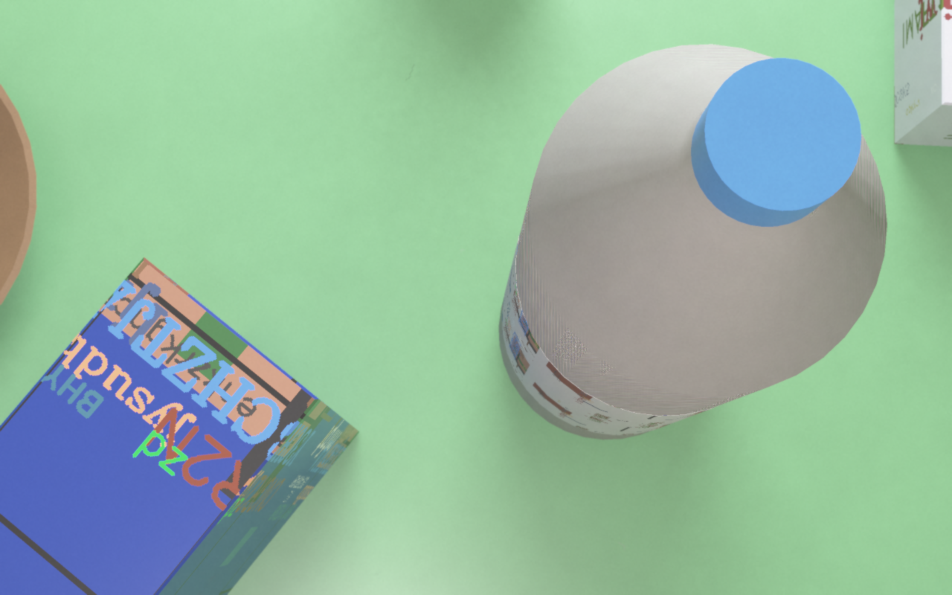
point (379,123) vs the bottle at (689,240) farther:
point (379,123)
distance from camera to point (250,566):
0.560 m
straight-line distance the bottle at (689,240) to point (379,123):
0.307 m
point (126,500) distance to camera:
0.388 m
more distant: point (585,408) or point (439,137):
point (439,137)
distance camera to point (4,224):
0.564 m
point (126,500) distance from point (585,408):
0.150 m
